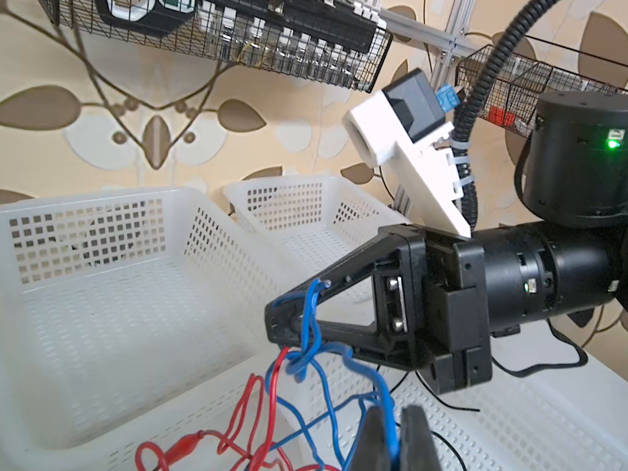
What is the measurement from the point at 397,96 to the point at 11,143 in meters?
0.50

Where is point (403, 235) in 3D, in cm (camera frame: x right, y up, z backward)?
(5.0, 0.0, -19.5)

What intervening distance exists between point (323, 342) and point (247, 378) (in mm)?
197

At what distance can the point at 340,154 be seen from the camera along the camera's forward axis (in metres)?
0.81

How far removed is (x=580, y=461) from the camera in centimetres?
37.4

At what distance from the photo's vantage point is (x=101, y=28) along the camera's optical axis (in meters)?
0.37

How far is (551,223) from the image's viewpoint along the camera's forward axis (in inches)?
7.88

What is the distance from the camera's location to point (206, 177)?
66.7 cm

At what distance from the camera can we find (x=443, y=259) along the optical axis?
0.17m

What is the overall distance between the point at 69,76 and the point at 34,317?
0.27 m

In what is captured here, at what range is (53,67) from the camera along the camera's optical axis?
1.622 feet

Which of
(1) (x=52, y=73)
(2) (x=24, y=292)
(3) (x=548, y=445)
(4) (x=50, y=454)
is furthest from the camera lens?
(2) (x=24, y=292)

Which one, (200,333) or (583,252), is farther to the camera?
(200,333)

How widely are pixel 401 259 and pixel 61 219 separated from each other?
1.688ft

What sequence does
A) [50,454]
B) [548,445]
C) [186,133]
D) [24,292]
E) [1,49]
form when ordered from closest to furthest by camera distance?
1. [50,454]
2. [548,445]
3. [1,49]
4. [24,292]
5. [186,133]

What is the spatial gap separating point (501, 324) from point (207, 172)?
0.56 meters

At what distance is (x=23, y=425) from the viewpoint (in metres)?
0.32

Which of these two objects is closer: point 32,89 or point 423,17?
point 32,89

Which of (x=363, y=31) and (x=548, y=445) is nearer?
(x=548, y=445)

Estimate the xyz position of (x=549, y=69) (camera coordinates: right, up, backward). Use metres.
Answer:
(0.445, 0.295, -0.615)

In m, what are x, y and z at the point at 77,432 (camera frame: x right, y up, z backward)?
(-0.213, -0.172, -0.421)

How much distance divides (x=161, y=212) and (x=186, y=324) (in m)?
0.17

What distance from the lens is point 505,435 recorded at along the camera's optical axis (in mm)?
435
